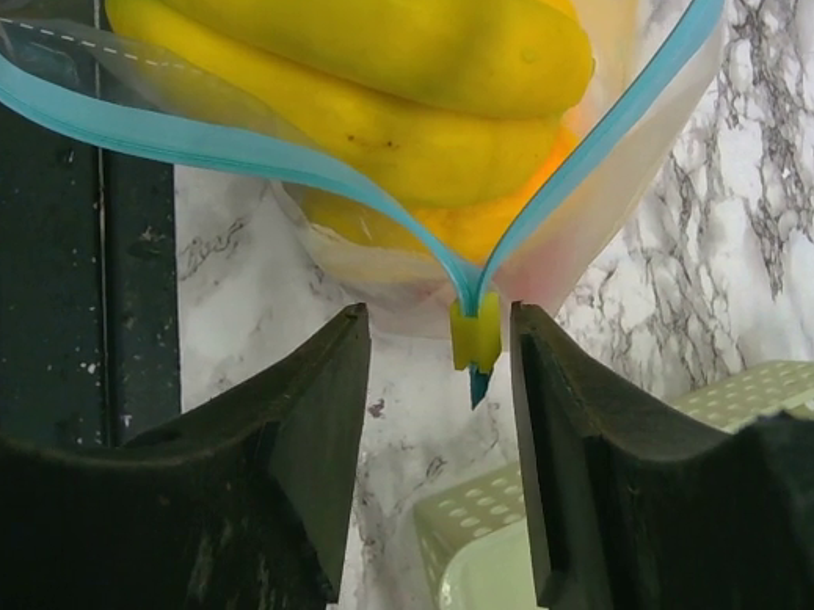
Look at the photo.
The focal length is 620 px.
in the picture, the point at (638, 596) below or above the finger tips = below
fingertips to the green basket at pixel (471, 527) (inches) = 6.4
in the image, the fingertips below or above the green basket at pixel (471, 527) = above
